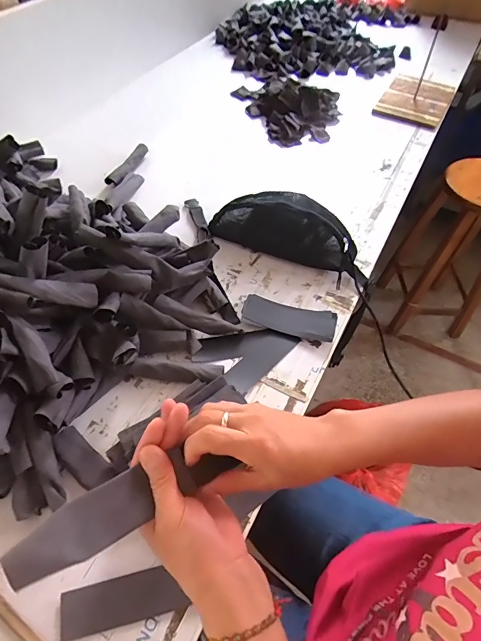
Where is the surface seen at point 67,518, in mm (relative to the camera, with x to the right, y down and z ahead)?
(-132, 150, 299)

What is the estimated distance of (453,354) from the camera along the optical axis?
61.71 inches

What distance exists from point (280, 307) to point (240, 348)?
4.37 inches

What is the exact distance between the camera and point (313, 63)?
4.005 feet

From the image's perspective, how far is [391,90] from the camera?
1.18 metres

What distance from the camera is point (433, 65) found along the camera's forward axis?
115.4cm

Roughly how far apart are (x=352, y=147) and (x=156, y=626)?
1101mm

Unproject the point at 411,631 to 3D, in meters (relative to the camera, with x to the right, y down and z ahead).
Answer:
(0.117, 0.213, 0.269)

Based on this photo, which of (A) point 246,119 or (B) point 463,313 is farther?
(B) point 463,313

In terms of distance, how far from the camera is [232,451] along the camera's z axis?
318 millimetres

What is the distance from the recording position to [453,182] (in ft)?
3.84

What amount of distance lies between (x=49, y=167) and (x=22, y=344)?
1.885 ft

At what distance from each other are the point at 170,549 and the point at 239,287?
0.48m

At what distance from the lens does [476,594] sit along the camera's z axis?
26.0 cm

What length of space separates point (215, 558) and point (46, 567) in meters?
0.12

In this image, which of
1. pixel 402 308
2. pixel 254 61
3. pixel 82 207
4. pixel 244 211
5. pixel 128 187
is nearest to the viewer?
pixel 82 207

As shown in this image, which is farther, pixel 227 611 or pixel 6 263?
pixel 6 263

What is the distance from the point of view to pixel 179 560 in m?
0.30

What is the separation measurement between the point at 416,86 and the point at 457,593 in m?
1.27

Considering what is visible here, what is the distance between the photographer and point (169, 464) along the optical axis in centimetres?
32.9

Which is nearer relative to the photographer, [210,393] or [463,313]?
[210,393]

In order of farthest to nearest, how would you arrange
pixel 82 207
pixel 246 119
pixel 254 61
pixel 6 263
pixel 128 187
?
pixel 254 61 → pixel 246 119 → pixel 128 187 → pixel 82 207 → pixel 6 263

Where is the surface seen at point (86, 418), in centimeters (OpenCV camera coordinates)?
(-21.6, 13.8, 55.2)
